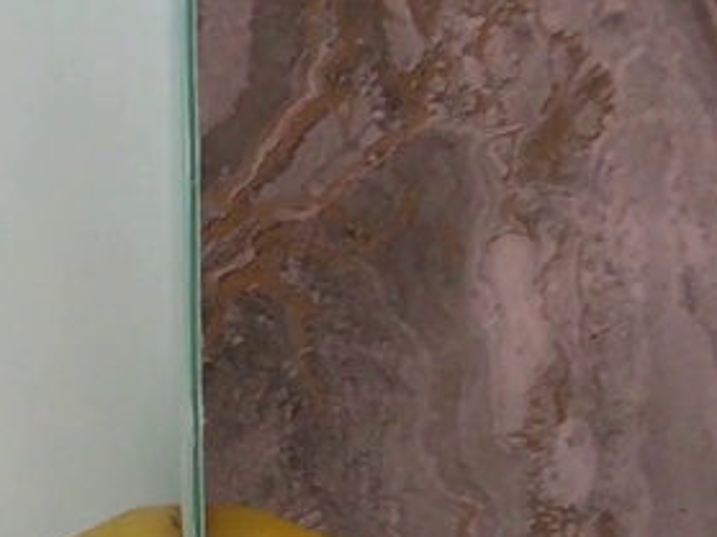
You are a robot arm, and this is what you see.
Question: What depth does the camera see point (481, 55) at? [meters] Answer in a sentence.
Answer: It's roughly 0.206 metres from the lens.

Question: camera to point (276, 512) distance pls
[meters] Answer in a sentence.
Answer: I'd estimate 0.187 metres.

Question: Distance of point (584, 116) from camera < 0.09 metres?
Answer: no

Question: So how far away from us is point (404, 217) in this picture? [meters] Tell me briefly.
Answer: 0.198 metres, roughly.

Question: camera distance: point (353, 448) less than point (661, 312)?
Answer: yes

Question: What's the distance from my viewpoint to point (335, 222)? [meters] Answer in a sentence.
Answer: It's about 0.191 metres away.

